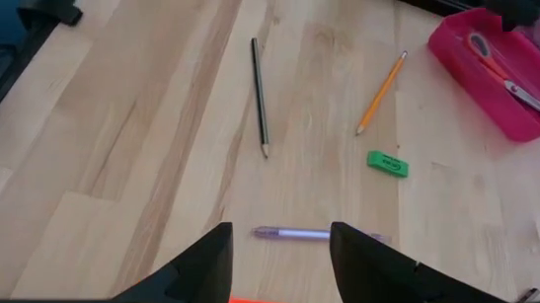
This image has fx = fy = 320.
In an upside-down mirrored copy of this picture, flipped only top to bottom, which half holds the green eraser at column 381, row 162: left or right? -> right
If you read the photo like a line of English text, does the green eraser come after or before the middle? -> after
